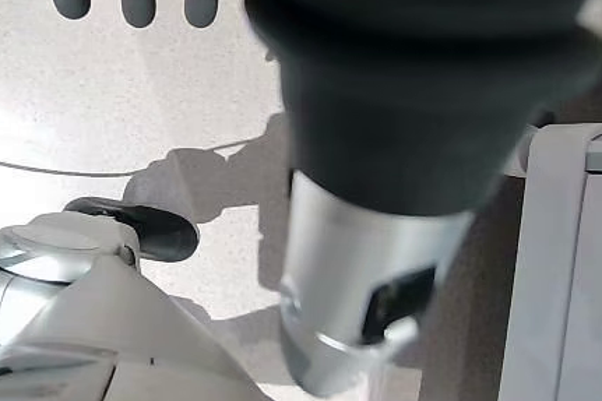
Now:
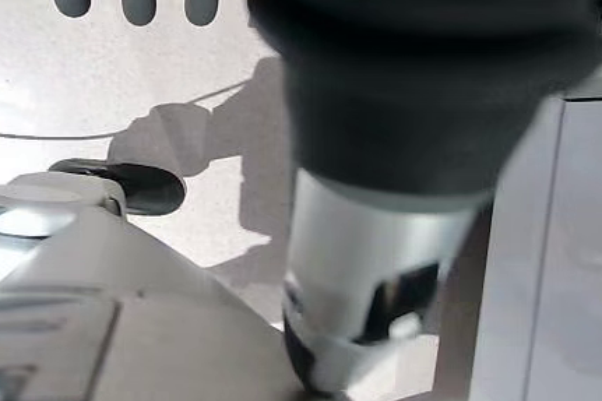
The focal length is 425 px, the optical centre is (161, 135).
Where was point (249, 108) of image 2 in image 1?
[266, 158]
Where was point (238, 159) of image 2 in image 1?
[253, 209]
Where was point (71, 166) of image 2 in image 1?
[88, 205]
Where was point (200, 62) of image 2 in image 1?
[220, 111]
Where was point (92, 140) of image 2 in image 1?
[109, 178]
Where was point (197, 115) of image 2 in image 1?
[214, 162]
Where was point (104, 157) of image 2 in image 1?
[120, 197]
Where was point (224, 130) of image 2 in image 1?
[240, 178]
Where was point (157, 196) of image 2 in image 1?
[170, 241]
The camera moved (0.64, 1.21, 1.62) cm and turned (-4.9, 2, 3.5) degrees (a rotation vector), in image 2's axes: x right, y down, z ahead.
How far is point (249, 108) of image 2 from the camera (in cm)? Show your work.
Match in image 1: (266, 158)
Lens distortion: small
With the camera's turn undone = (266, 158) rotated by (4.9, -2, -3.5) degrees = (250, 116)
Disparity in y = 116 − 108 = 8 px, too small to triangulate
Depth ≈ 68.1 cm
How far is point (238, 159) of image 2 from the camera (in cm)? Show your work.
Match in image 1: (253, 209)
Lens distortion: small
With the camera's turn undone = (253, 209) rotated by (4.9, -2, -3.5) degrees = (240, 166)
Disparity in y = 166 − 159 = 7 px, too small to triangulate
Depth ≈ 67.8 cm
